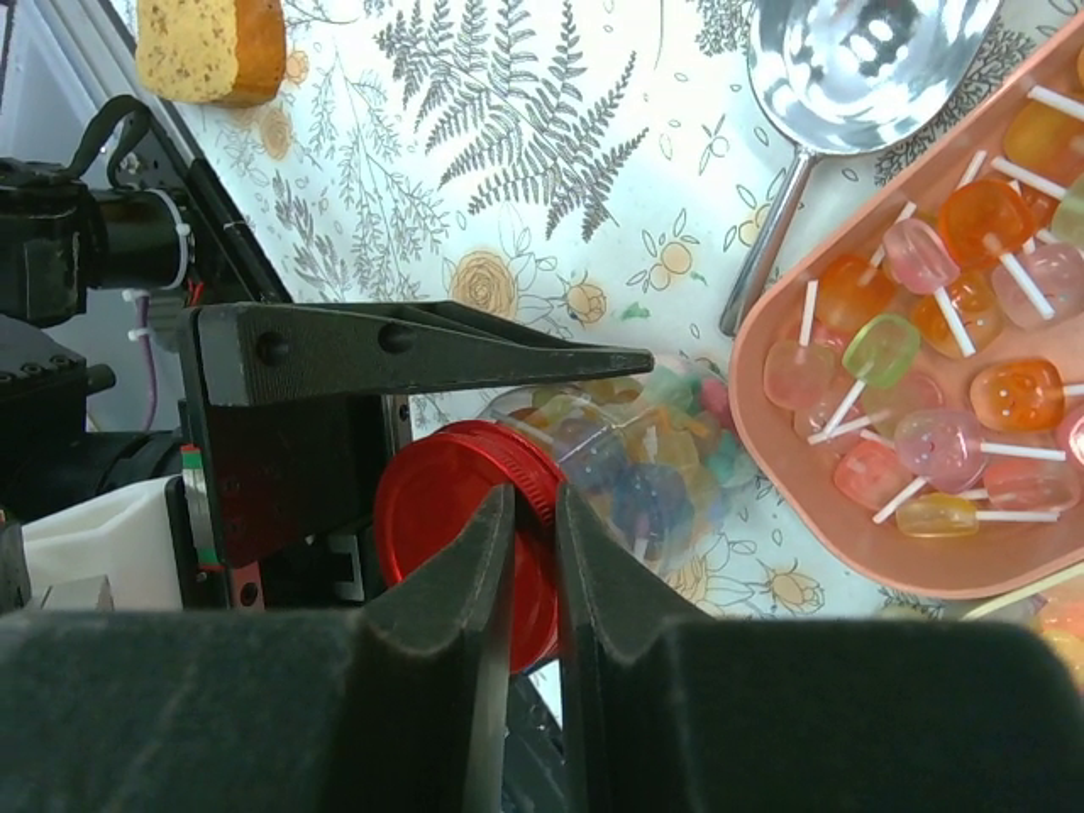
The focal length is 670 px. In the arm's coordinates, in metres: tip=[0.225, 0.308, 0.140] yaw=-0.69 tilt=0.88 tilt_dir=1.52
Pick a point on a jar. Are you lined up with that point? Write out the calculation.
Jar: pixel (646, 444)
Where the gripper would land if it went straight down: (551, 492)
Error right in the image ≈ -0.005 m, after correcting for the viewing angle (in raw pixels, the point is right of the landing spot)
Error up in the image ≈ -0.002 m
Image right, in the arm's axes = (cos(yaw), sin(yaw)) = (cos(-0.69), sin(-0.69)) = (0.771, -0.637)
Image up, in the arm's axes = (-sin(yaw), cos(yaw)) = (0.637, 0.771)
Move = error right × image right + error up × image up = -0.005 × (0.771, -0.637) + (-0.002) × (0.637, 0.771) = (-0.005, 0.002) m
Target = tip + move = (0.225, 0.308) + (-0.005, 0.002) = (0.220, 0.310) m
Length of the move = √((-0.005)² + 0.002²) = 0.005 m
Lined up (within 0.02 m)? 0.005 < 0.02, so yes
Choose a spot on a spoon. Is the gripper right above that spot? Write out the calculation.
Spoon: pixel (849, 75)
Where the gripper would land if it went straight down: (551, 492)
Error right in the image ≈ 0.034 m
Error up in the image ≈ 0.108 m
Image right, in the arm's axes = (cos(yaw), sin(yaw)) = (cos(-0.69), sin(-0.69)) = (0.771, -0.637)
Image up, in the arm's axes = (-sin(yaw), cos(yaw)) = (0.637, 0.771)
Move = error right × image right + error up × image up = 0.034 × (0.771, -0.637) + 0.108 × (0.637, 0.771) = (0.095, 0.062) m
Target = tip + move = (0.225, 0.308) + (0.095, 0.062) = (0.320, 0.370) m
Length of the move = √(0.095² + 0.062²) = 0.113 m
Lined up (within 0.02 m)? 0.113 ≥ 0.02, so no
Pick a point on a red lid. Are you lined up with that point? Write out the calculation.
Red lid: pixel (434, 483)
Where the gripper would land if it went straight down: (551, 492)
Error right in the image ≈ -0.032 m
Error up in the image ≈ -0.003 m
Image right, in the arm's axes = (cos(yaw), sin(yaw)) = (cos(-0.69), sin(-0.69)) = (0.771, -0.637)
Image up, in the arm's axes = (-sin(yaw), cos(yaw)) = (0.637, 0.771)
Move = error right × image right + error up × image up = -0.032 × (0.771, -0.637) + (-0.003) × (0.637, 0.771) = (-0.027, 0.018) m
Target = tip + move = (0.225, 0.308) + (-0.027, 0.018) = (0.198, 0.326) m
Length of the move = √((-0.027)² + 0.018²) = 0.032 m
Lined up (within 0.02 m)? 0.032 ≥ 0.02, so no
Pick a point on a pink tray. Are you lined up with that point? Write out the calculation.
Pink tray: pixel (1006, 558)
Where the gripper would land if it went straight down: (551, 492)
Error right in the image ≈ 0.089 m
Error up in the image ≈ -0.026 m
Image right, in the arm's axes = (cos(yaw), sin(yaw)) = (cos(-0.69), sin(-0.69)) = (0.771, -0.637)
Image up, in the arm's axes = (-sin(yaw), cos(yaw)) = (0.637, 0.771)
Move = error right × image right + error up × image up = 0.089 × (0.771, -0.637) + (-0.026) × (0.637, 0.771) = (0.052, -0.077) m
Target = tip + move = (0.225, 0.308) + (0.052, -0.077) = (0.277, 0.231) m
Length of the move = √(0.052² + (-0.077)²) = 0.093 m
Lined up (within 0.02 m)? 0.093 ≥ 0.02, so no
